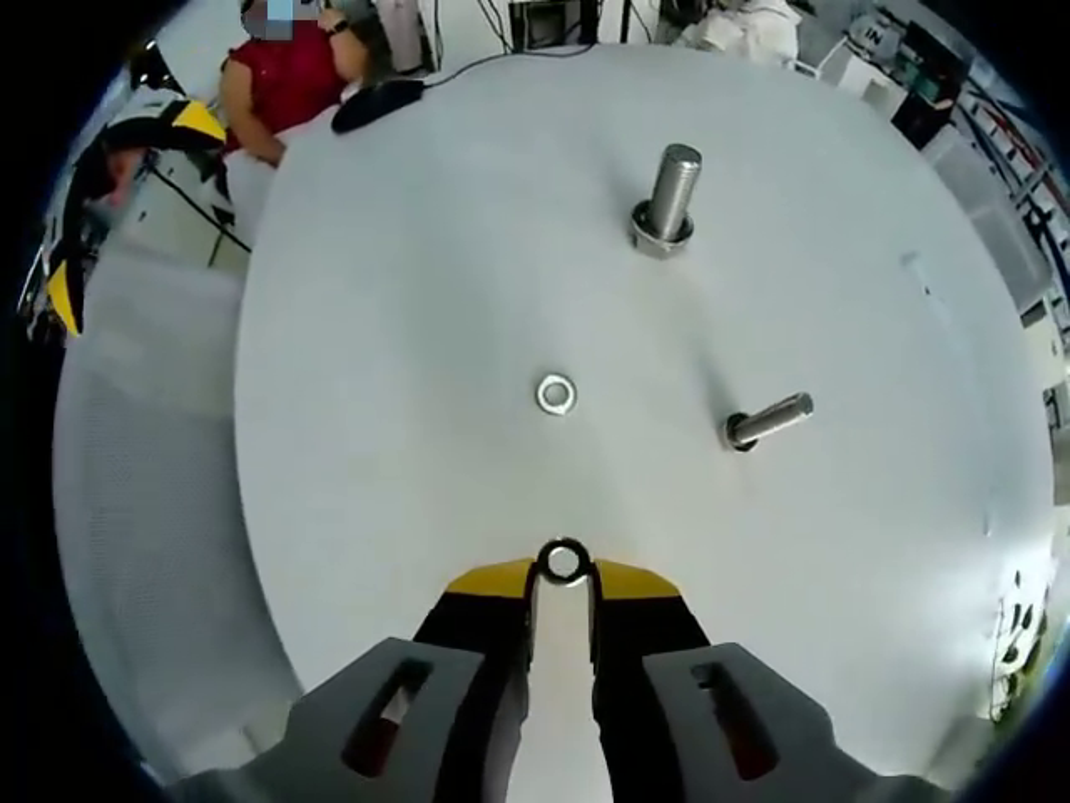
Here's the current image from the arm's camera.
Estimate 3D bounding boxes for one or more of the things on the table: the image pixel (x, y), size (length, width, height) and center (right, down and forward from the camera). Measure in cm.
silver metal bolt: [743, 432]; [1.8, 1.1, 6.2]; [9.5, 1.0, 12.7] cm
silver metal bolt: [662, 226]; [3.3, 2.7, 6.9]; [6.7, -10.2, 15.6] cm

